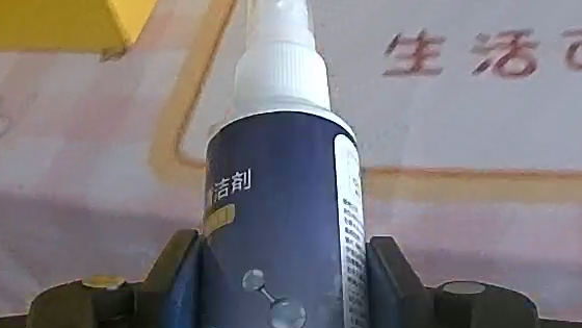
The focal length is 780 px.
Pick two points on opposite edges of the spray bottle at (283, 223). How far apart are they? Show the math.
True size ≈ 2.7 cm
Edge pixels: (205, 223), (364, 223)
Size in the image = 364 - 205 = 159 px
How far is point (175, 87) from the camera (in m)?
0.330
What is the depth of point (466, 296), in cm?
9.4
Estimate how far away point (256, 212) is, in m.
0.127
